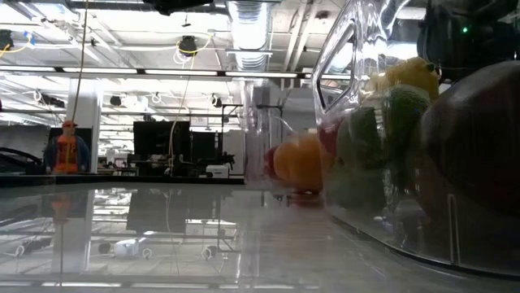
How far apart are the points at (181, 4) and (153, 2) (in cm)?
5.0
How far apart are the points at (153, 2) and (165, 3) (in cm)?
2.3
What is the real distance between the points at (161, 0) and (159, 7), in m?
0.016
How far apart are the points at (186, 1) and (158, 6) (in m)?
0.051
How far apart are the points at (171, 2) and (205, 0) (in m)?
0.056
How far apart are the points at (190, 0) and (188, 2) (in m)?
0.006
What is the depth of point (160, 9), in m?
0.445
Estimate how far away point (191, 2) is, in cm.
43.1
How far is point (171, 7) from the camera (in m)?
0.432
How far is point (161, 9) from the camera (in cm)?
44.5
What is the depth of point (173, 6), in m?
0.432
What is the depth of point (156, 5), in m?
0.443
